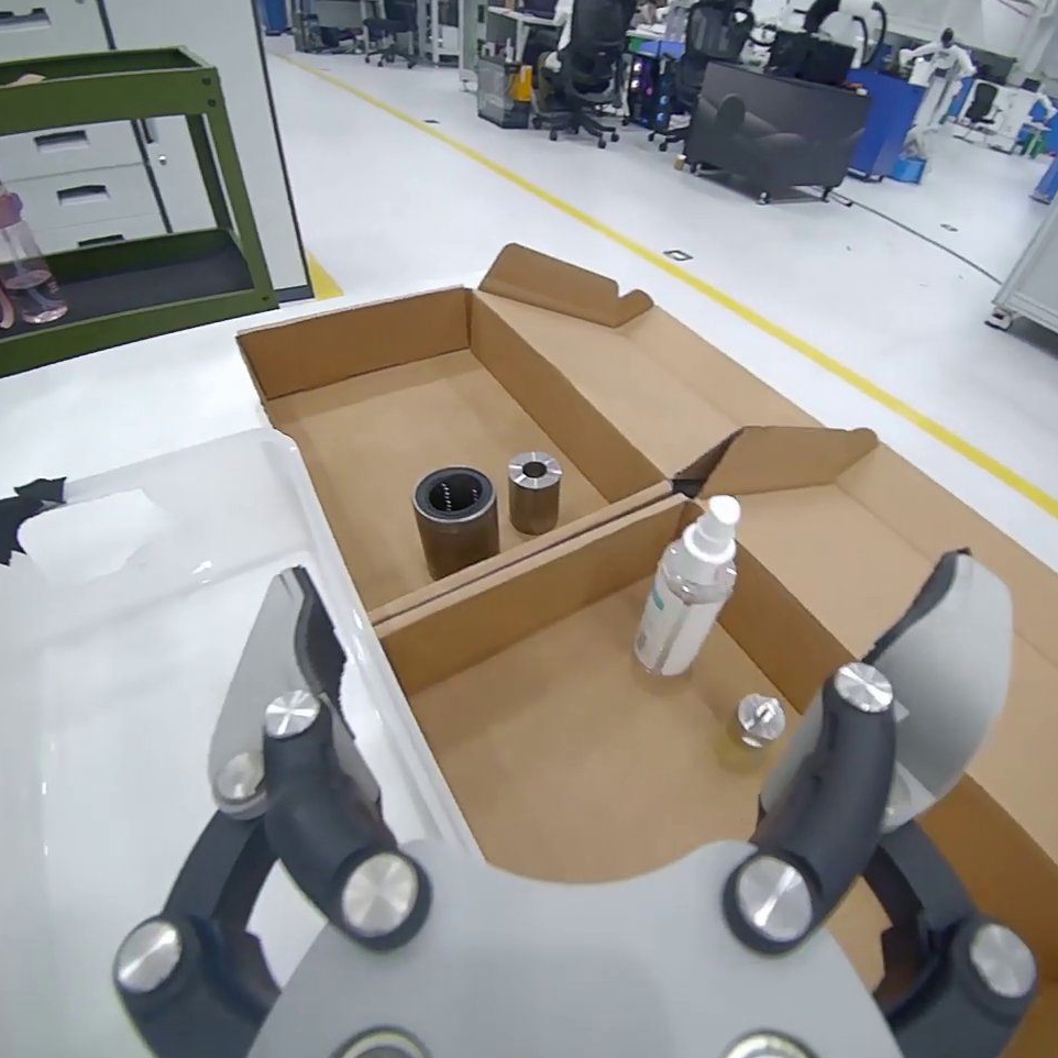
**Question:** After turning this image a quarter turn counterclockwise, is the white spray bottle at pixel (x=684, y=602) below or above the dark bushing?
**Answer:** above

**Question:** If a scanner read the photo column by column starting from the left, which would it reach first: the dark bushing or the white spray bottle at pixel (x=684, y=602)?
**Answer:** the dark bushing

